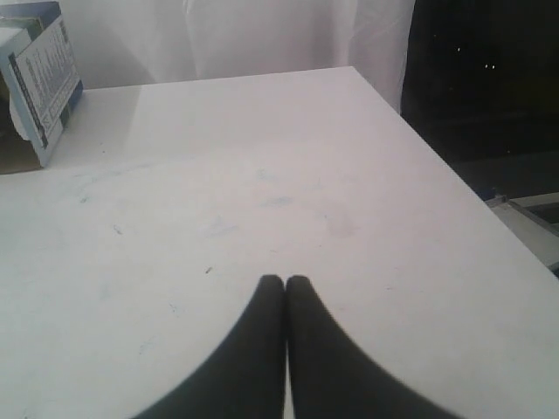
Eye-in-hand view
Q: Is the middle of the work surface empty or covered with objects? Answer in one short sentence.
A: The middle of the surface is empty.
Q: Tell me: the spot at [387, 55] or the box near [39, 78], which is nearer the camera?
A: box near [39, 78]
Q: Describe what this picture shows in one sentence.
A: A mostly bare white tabletop with a few faint marks is seen from above, with a dark pointed gripper shape at the bottom and part of a box-like object at the upper left.
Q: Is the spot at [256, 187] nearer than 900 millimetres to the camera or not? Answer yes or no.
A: yes
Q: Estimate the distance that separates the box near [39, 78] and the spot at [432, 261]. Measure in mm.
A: 454
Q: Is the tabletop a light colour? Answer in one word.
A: Yes
